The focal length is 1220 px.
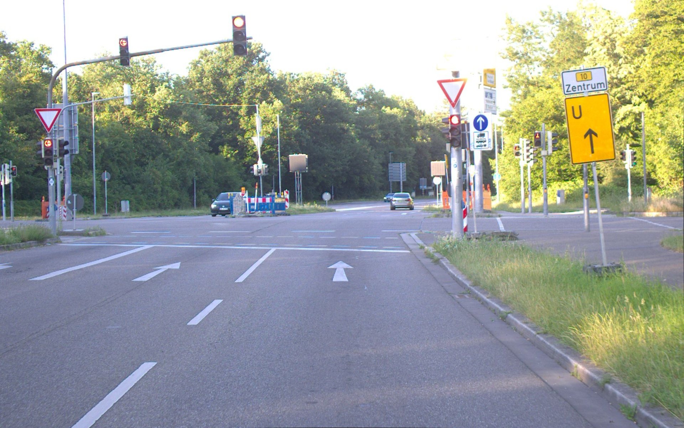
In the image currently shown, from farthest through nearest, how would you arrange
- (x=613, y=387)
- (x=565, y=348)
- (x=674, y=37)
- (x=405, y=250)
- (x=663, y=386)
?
(x=674, y=37) > (x=405, y=250) > (x=565, y=348) > (x=613, y=387) > (x=663, y=386)

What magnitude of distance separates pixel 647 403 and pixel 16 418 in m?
4.16

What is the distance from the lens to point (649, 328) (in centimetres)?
1028

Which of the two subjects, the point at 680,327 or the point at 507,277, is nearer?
the point at 680,327

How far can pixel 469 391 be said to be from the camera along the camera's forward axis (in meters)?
9.15

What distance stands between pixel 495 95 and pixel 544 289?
143ft

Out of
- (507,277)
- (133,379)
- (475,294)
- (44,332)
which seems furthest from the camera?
(475,294)

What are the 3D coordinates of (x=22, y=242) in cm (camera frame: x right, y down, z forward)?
(-786, 80, 3027)

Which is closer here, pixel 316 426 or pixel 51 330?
pixel 316 426

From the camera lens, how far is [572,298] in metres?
13.9

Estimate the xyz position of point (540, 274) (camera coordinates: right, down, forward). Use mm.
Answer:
(2705, 860, 16457)

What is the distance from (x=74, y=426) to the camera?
7.82m

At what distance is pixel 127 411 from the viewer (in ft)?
27.3

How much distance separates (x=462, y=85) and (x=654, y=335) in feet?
65.1

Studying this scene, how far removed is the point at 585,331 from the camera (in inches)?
415

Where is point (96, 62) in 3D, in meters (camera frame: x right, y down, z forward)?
(-7.35, -4.41, 36.87)

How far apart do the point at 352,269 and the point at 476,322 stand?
8.67m

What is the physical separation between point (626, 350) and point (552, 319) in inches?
116

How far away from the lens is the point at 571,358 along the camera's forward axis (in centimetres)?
1039

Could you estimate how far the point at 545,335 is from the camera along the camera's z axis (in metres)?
11.9

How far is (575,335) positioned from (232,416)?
406cm

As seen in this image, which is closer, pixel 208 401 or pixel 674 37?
pixel 208 401

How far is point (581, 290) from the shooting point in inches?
556
